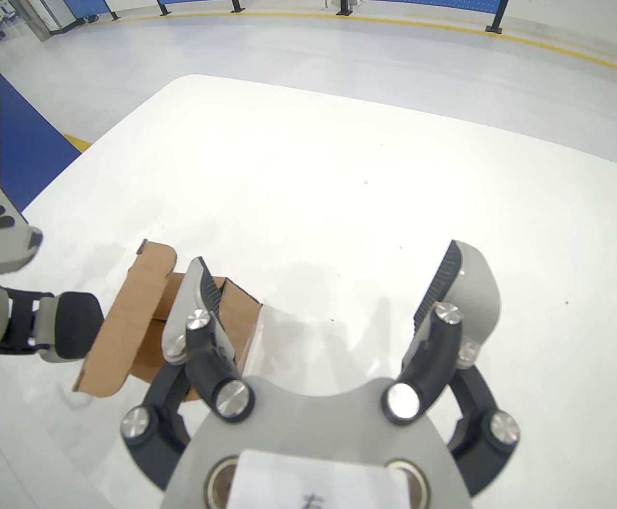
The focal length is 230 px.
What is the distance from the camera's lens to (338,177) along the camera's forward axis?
0.323 metres

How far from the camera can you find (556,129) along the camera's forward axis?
1272mm

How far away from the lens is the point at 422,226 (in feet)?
0.897

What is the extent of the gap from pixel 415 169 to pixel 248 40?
2882 mm

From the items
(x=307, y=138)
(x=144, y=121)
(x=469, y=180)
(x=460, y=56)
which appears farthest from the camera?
(x=460, y=56)

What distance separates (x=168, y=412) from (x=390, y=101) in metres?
1.842

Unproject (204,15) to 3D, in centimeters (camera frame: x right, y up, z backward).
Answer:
(-147.3, 301.4, -288.9)

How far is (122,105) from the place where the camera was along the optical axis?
1836mm

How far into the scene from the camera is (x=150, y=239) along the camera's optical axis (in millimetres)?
296

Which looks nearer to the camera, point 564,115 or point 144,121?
point 144,121

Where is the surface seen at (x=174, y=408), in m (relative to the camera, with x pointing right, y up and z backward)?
(-0.046, -0.055, -0.072)

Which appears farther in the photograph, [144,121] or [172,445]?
[144,121]

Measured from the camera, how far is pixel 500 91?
147.8 centimetres

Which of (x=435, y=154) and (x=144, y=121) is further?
(x=144, y=121)

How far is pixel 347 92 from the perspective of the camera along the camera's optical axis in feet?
5.321

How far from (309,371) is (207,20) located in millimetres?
4108

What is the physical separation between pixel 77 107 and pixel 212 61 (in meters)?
1.334

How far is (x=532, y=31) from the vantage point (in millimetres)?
1837

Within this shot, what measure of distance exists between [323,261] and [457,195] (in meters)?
0.190

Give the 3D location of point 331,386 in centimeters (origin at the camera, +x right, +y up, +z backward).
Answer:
(1.6, -12.8, -20.0)

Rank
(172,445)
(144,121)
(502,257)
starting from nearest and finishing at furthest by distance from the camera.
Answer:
1. (172,445)
2. (502,257)
3. (144,121)

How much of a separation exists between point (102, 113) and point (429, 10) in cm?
314.8

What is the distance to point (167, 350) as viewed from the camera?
7.5 cm
